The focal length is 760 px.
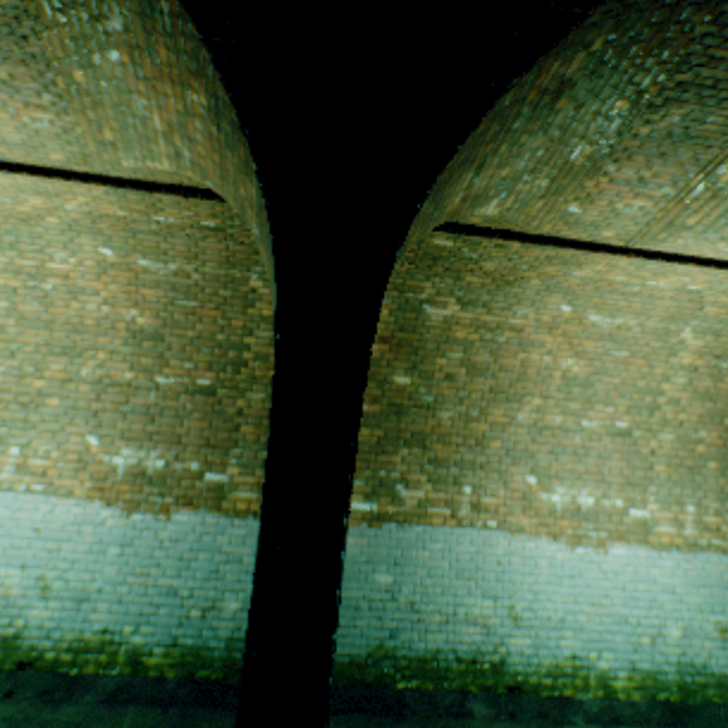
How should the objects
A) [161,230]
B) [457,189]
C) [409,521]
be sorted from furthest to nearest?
[409,521]
[161,230]
[457,189]

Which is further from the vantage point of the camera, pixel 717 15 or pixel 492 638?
pixel 492 638

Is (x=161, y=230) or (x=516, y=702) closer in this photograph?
(x=161, y=230)

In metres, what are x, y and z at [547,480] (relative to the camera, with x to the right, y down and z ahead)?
(2.23, 1.35, 9.26)

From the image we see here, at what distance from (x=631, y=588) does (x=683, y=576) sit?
2.26 ft

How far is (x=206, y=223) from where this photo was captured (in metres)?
7.33

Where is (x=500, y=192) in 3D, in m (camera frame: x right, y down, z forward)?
(1.10, -1.39, 5.92)

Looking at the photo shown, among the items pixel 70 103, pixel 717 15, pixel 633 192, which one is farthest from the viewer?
pixel 633 192

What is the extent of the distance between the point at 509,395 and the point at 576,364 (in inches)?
34.5

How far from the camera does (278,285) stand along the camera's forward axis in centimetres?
419

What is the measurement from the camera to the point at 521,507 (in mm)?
9178

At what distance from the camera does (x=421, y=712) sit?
8420mm

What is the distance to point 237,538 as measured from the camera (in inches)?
344

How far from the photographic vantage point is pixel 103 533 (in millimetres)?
8601

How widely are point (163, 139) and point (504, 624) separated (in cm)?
635

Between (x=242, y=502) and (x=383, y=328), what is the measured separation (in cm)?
247

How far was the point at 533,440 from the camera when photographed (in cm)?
927

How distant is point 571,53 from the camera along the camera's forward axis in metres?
4.21

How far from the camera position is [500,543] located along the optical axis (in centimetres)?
906

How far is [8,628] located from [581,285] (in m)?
6.79

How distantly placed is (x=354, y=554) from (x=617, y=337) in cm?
389

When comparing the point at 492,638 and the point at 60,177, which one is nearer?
the point at 60,177

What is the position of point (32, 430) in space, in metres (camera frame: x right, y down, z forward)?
(-3.57, 0.66, 8.72)
